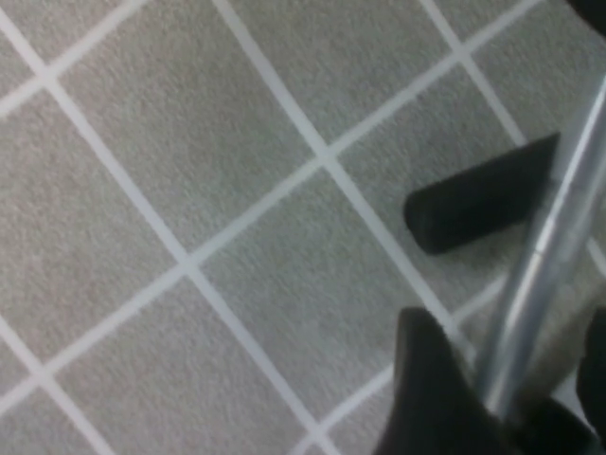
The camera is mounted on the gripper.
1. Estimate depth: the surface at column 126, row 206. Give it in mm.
133 mm.
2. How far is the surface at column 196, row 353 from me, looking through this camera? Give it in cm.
13.6 cm.
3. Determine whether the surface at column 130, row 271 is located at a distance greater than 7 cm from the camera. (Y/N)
Y.
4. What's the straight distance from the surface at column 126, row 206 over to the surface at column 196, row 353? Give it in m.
0.038 m.
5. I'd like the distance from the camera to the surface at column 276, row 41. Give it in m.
0.138 m.
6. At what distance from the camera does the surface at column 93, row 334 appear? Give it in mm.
133 mm.
